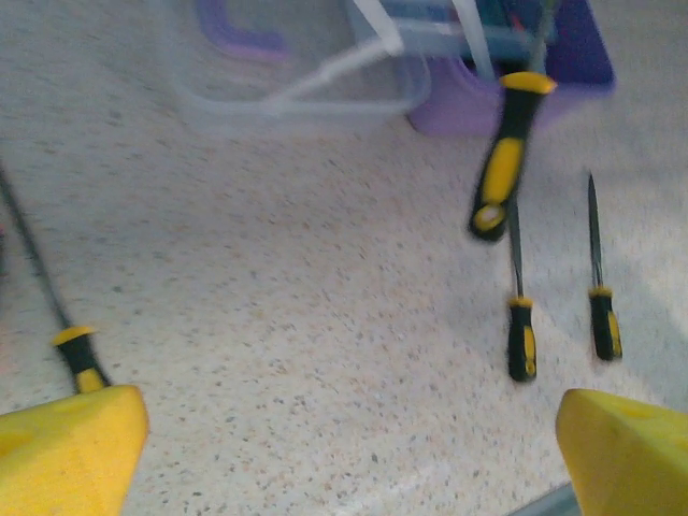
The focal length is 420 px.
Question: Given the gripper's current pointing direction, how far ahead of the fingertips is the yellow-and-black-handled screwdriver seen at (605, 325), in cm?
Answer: 20.2 centimetres.

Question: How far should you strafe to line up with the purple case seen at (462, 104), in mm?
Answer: Right by 74 millimetres.

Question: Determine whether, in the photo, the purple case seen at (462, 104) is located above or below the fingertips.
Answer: Above.

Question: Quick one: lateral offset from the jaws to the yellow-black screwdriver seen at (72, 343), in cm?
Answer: Left by 13.3 centimetres.

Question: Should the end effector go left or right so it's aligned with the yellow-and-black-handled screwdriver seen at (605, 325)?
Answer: Right.

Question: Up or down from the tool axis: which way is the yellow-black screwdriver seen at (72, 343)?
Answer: Down.

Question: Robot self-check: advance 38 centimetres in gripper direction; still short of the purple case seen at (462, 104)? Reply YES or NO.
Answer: NO.

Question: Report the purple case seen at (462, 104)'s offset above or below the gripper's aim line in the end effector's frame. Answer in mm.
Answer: Up by 37 millimetres.

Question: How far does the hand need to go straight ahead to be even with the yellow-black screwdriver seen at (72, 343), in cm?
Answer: 8.9 centimetres.

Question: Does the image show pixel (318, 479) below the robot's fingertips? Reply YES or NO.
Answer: YES.

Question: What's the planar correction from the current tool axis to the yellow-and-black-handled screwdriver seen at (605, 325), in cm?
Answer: Right by 20.1 centimetres; down by 12.2 centimetres.

